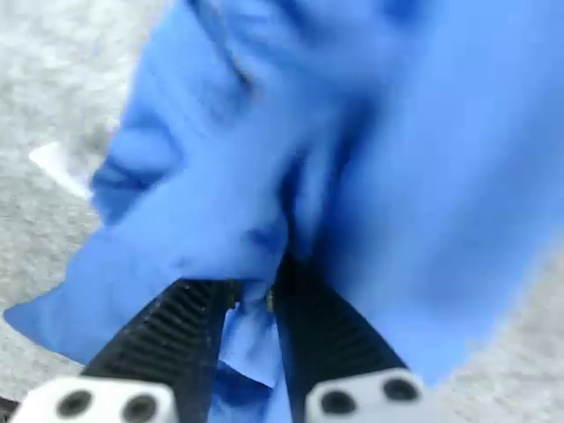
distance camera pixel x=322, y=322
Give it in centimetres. About 10.1 centimetres
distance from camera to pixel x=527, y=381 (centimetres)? About 19.1 centimetres
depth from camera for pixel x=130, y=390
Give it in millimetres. About 75 millimetres
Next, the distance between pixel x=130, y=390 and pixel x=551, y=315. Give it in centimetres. About 16.5 centimetres
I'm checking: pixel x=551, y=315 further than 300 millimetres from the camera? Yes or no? No
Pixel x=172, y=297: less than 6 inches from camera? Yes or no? Yes
